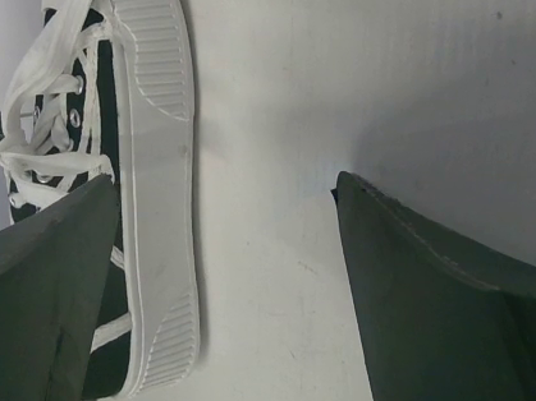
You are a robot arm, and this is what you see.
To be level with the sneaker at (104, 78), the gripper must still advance 6.5 centimetres.
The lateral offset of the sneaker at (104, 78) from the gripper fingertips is 5.2 centimetres to the left.
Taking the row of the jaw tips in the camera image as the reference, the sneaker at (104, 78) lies above it.
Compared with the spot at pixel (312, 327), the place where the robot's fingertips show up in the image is higher.
